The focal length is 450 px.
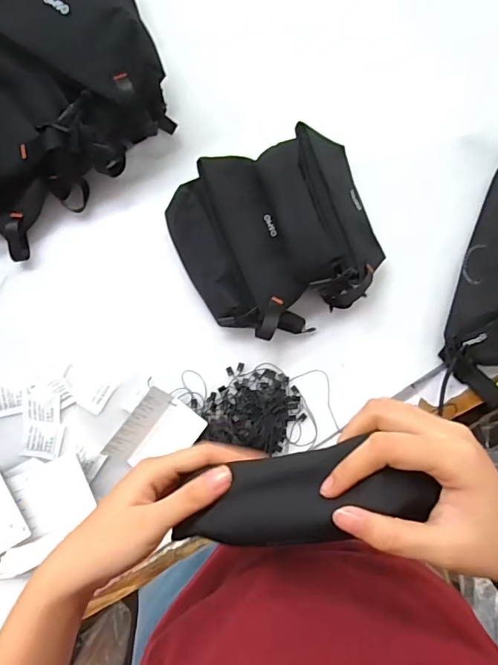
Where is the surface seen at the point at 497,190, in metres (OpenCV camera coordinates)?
(0.324, -0.184, 0.588)

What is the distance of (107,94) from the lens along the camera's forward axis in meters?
0.467

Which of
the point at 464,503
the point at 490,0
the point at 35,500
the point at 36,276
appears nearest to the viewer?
the point at 464,503

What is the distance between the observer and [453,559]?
0.758 feet

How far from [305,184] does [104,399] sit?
13.24 inches

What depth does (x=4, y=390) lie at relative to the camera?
1.673 ft

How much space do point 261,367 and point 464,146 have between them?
42.0 cm

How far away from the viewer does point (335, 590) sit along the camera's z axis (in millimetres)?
297

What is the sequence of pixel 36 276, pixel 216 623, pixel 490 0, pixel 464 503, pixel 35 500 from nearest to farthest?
pixel 464 503
pixel 216 623
pixel 35 500
pixel 36 276
pixel 490 0

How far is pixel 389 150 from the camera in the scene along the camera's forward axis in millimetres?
637

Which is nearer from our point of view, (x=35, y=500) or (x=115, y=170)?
(x=35, y=500)

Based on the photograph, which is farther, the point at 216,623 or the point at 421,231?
the point at 421,231

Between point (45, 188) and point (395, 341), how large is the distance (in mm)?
458

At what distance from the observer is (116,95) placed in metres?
0.469

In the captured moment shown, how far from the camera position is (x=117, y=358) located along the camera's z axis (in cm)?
53.1

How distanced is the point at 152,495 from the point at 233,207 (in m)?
0.339

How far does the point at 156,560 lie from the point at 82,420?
0.178m

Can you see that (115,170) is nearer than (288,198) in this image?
No

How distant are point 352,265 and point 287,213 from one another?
3.63 inches

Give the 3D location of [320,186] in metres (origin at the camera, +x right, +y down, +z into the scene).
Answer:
(0.081, -0.164, 0.506)

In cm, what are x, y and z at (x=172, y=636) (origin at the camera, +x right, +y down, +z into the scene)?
(-5.9, 23.3, 34.6)

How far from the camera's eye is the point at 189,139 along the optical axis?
0.577m

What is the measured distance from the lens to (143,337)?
53.8 centimetres
